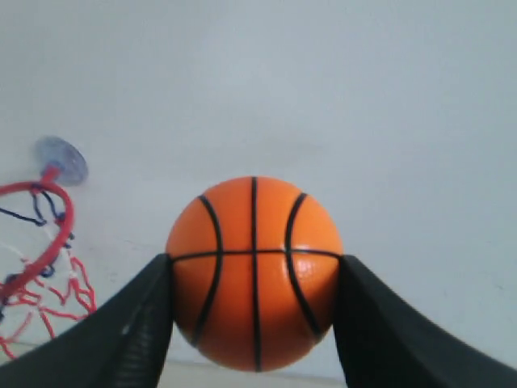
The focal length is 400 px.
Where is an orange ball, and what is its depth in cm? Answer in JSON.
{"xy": [255, 248], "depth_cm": 10.3}
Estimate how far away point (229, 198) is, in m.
0.113
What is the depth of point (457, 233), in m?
0.260
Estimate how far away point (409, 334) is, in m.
0.077
